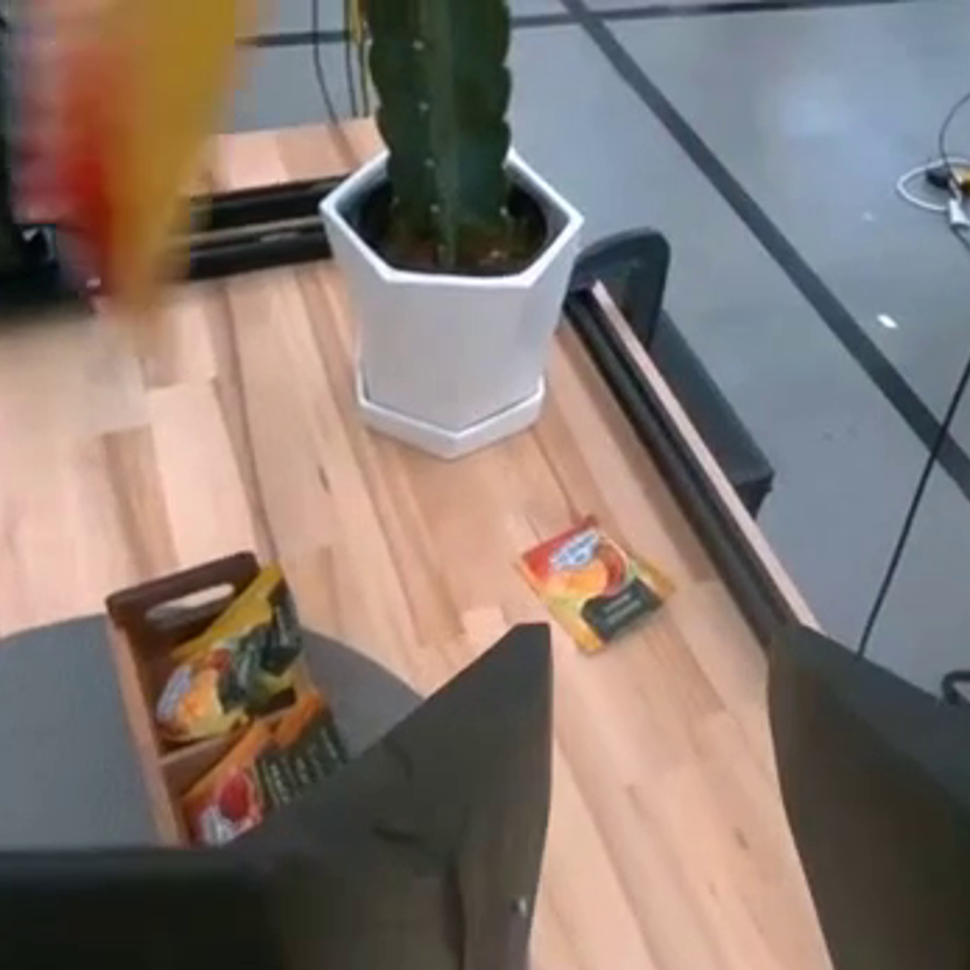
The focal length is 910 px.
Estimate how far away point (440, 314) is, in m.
0.486
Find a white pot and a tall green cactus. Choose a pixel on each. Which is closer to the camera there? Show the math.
White pot: at (454, 331), depth: about 49.6 cm
Tall green cactus: at (429, 129), depth: about 44.2 cm
Depths: 44.2 < 49.6
Closer: tall green cactus
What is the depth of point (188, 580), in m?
0.429
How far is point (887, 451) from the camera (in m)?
1.796
